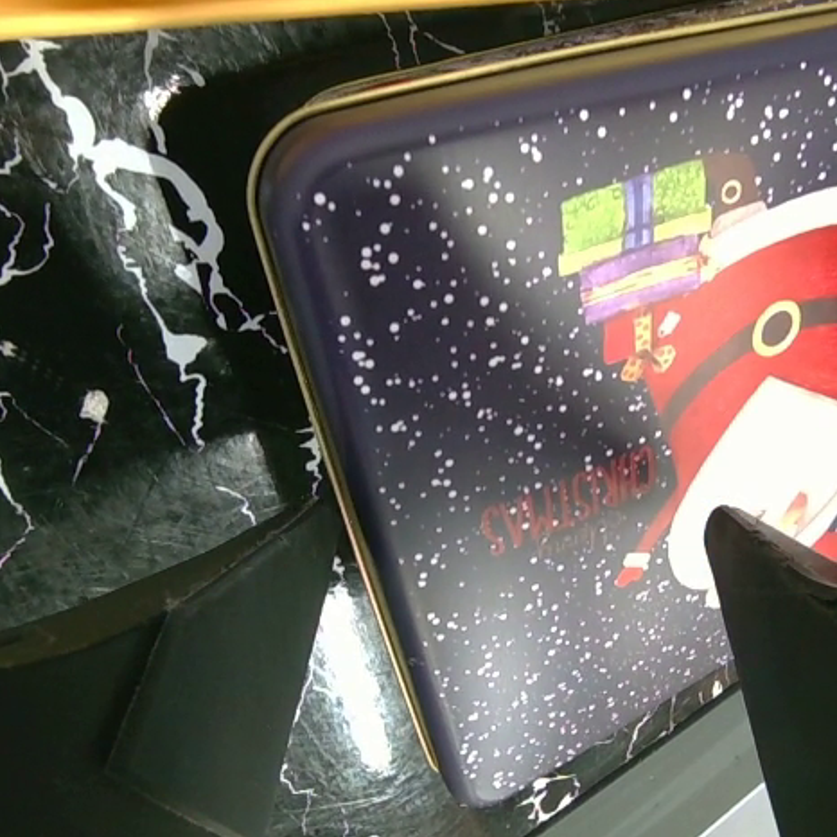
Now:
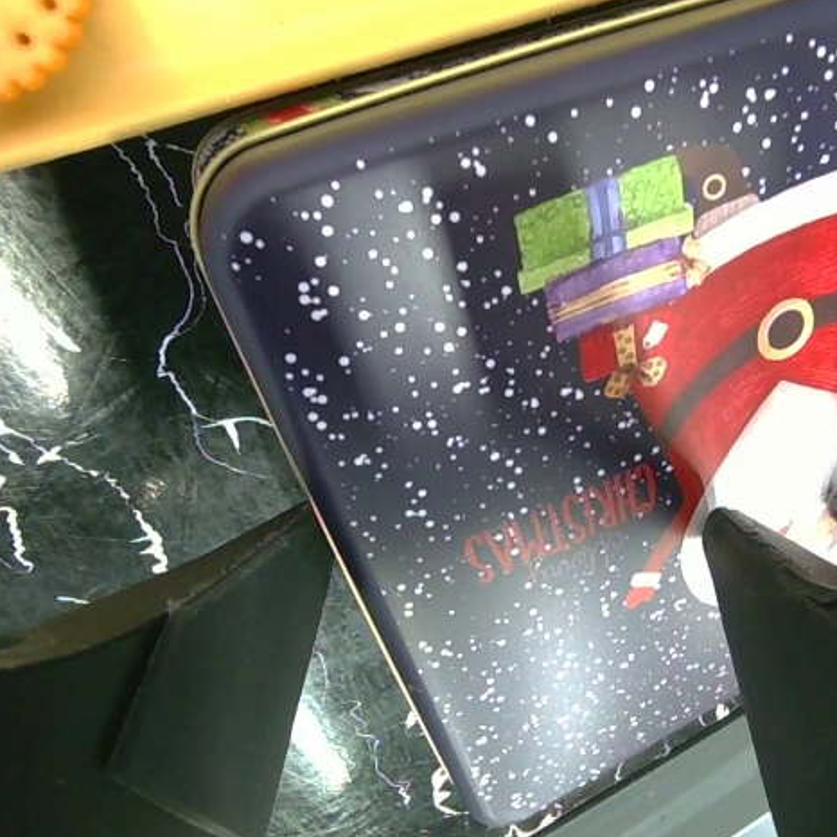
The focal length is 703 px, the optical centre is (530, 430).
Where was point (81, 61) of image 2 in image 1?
out of view
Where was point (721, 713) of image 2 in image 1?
[715, 693]
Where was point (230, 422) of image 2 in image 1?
hidden
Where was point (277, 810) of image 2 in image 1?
[346, 768]
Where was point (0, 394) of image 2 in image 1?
[232, 252]
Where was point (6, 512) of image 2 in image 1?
[201, 382]
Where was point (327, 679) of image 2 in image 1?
hidden
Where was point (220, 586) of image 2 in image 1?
on the gripper
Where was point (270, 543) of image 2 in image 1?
on the gripper
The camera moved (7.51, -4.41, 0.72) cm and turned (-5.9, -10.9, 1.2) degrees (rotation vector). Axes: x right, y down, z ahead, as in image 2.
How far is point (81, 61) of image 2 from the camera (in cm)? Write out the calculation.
Same point in image 1: out of view, so can't triangulate
Depth ≈ 12.0 cm
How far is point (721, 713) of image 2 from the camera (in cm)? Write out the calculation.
Same point in image 1: (715, 693)
Lens distortion: small
With the camera's turn undone = (715, 693) rotated by (5.9, 10.9, -1.2) degrees = (864, 623)
Shift in x = 864 − 721 = 143 px
Pixels from centre = 864 − 530 = 334 px
Depth = (focal length × move right − pixels from centre × move ahead) ÷ shift = (703 × 7.51 − 334 × 0.72) ÷ 143 = (5279.53 − 240.48) ÷ 143 = 5039.05 ÷ 143 = 35.2 cm
